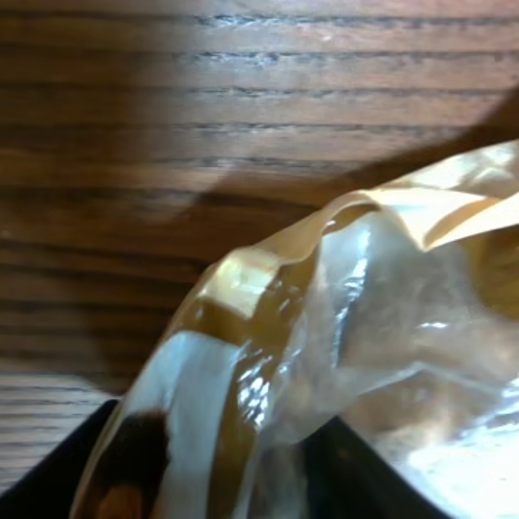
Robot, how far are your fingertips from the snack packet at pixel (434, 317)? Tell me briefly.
approx 5.0cm
